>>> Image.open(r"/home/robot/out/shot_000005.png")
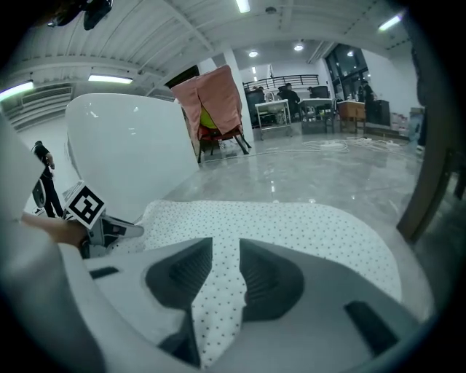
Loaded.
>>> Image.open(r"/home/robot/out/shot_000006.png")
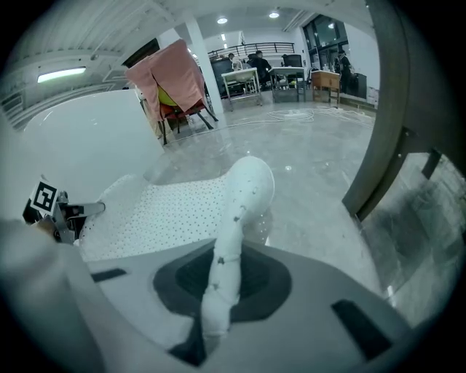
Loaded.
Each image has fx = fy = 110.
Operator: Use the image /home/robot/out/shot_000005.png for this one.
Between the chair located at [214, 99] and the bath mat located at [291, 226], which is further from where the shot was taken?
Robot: chair
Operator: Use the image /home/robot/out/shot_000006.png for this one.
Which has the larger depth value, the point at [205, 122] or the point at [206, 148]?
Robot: point at [205, 122]
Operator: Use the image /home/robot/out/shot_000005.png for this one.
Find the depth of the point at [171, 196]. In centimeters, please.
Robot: 52.7
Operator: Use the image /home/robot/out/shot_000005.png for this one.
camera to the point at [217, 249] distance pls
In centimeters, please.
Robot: 20.3
